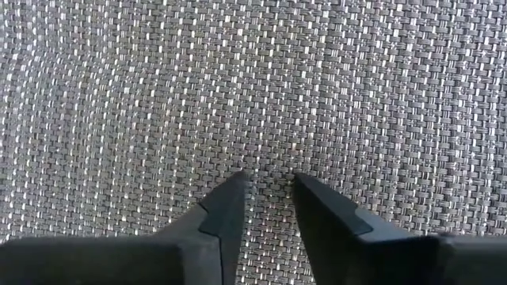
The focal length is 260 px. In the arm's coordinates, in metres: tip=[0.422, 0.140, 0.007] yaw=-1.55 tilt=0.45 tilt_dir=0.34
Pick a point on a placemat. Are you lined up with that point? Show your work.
Placemat: pixel (238, 79)
Going straight down, the gripper lands at: (278, 186)
Offset right in the image: about -0.017 m
Offset up in the image: about 0.047 m
Image right, in the arm's axes = (cos(yaw), sin(yaw)) = (cos(-1.55), sin(-1.55)) = (0.021, -1.000)
Image up, in the arm's axes = (-sin(yaw), cos(yaw)) = (1.000, 0.021)
Move = offset right * image right + offset up * image up = -0.017 * (0.021, -1.000) + 0.047 * (1.000, 0.021) = (0.047, 0.018) m
New position = tip + move = (0.422, 0.140) + (0.047, 0.018) = (0.469, 0.158) m
Distance to move = sqrt(0.047^2 + 0.018^2) = 0.050 m
Lined up (within 0.02 m)? 0.050 >= 0.02, so no
